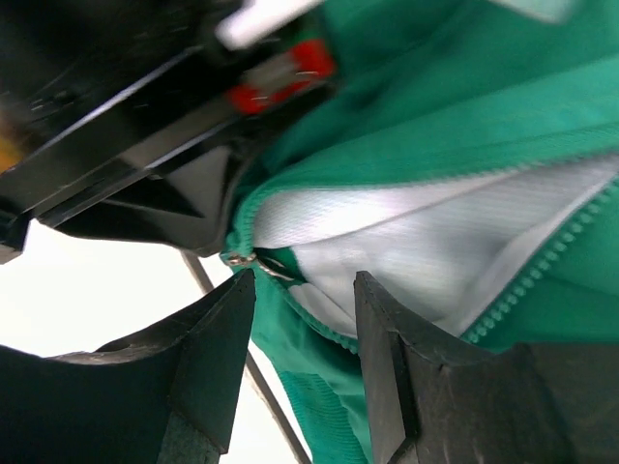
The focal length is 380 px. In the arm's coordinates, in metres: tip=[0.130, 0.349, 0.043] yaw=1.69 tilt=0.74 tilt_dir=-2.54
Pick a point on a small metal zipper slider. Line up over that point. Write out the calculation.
Small metal zipper slider: at (235, 260)
Going straight down, the gripper lands at: (315, 268)
Gap right in the image ≈ -0.035 m
Gap up in the image ≈ 0.001 m
Image right, in the arm's axes = (cos(yaw), sin(yaw)) = (cos(1.69), sin(1.69)) = (-0.119, 0.993)
Image up, in the arm's axes = (-sin(yaw), cos(yaw)) = (-0.993, -0.119)
Move = gap right × image right + gap up × image up = -0.035 × (-0.119, 0.993) + 0.001 × (-0.993, -0.119) = (0.003, -0.035) m
Target = tip + move = (0.130, 0.349) + (0.003, -0.035) = (0.133, 0.314) m
Length of the move = √(0.003² + (-0.035)²) = 0.035 m
Lined up already (within 0.02 m)? 0.035 ≥ 0.02, so no
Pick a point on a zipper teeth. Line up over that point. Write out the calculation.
Zipper teeth: at (583, 217)
Going straight down, the gripper lands at: (315, 268)
Gap right in the image ≈ 0.091 m
Gap up in the image ≈ 0.030 m
Image right, in the arm's axes = (cos(yaw), sin(yaw)) = (cos(1.69), sin(1.69)) = (-0.119, 0.993)
Image up, in the arm's axes = (-sin(yaw), cos(yaw)) = (-0.993, -0.119)
Move = gap right × image right + gap up × image up = 0.091 × (-0.119, 0.993) + 0.030 × (-0.993, -0.119) = (-0.041, 0.087) m
Target = tip + move = (0.130, 0.349) + (-0.041, 0.087) = (0.089, 0.436) m
Length of the move = √((-0.041)² + 0.087²) = 0.096 m
Lined up already (within 0.02 m)? 0.096 ≥ 0.02, so no
